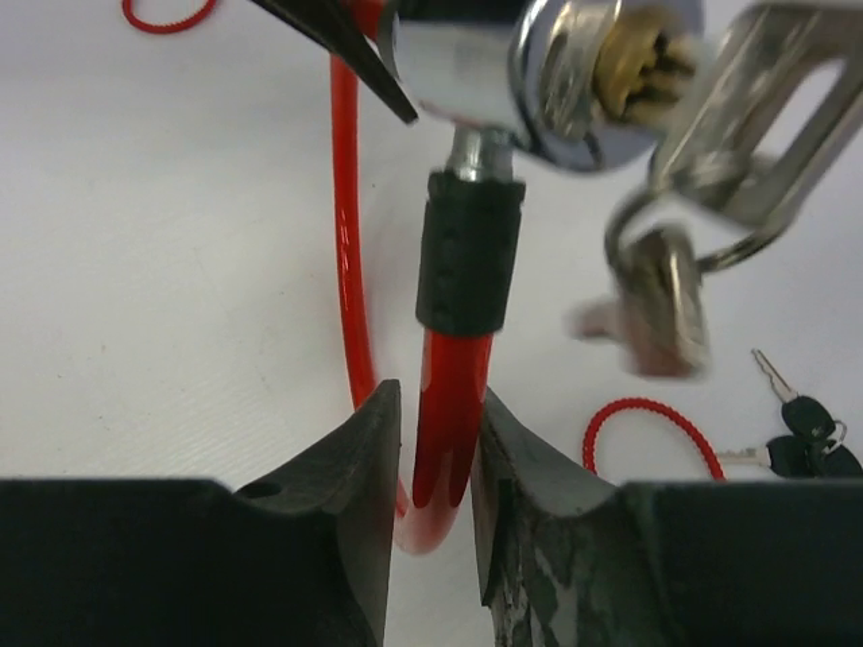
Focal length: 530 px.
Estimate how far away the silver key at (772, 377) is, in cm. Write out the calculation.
Physical size ~ 2.9 cm
Opposite edges: (753, 355), (791, 399)
Size in the image = sqrt((791 - 753)**2 + (399 - 355)**2) = 58 px
Depth = focal length * physical size / size in the image = 530 * 2.9 / 58 = 26.5 cm
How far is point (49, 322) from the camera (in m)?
0.261
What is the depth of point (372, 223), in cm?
30.3
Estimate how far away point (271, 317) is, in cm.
27.2
